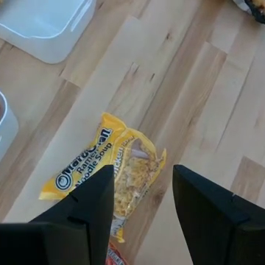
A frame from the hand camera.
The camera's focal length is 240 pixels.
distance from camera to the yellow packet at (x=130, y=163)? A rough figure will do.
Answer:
308 mm
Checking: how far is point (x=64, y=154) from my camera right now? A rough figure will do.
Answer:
324 mm
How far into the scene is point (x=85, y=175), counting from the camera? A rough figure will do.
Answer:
293 mm
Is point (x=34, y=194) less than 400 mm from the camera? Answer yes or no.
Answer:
Yes
